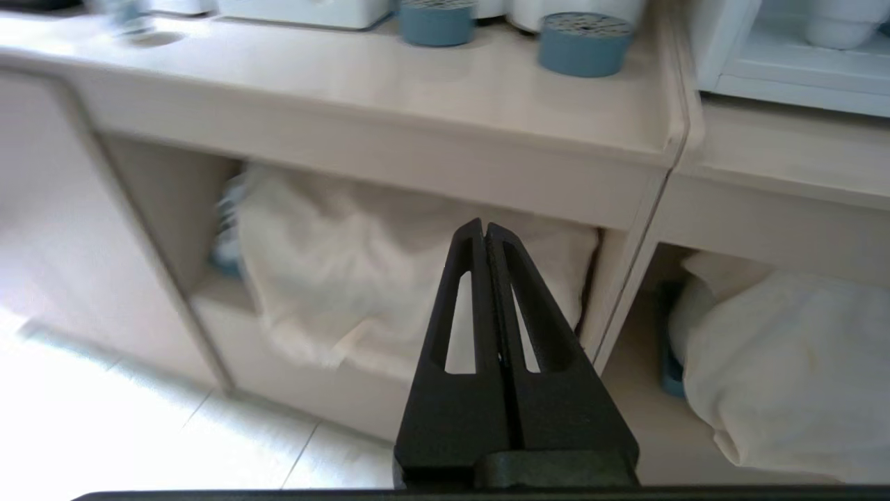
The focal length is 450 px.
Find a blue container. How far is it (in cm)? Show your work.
Pixel: (585, 37)
Opposite edges: (540, 38), (626, 50)
Span in pixels = √((626 − 540)² + (50 − 38)²) = 87 px
Real span ≈ 10.9 cm
Depth = focal length × real span ÷ span in pixels = 450 × 10.9 ÷ 87 = 56.4 cm
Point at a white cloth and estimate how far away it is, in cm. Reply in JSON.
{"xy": [344, 239], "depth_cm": 82.8}
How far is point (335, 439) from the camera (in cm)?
109.9
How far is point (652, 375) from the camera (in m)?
0.80
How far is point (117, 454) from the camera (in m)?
1.07
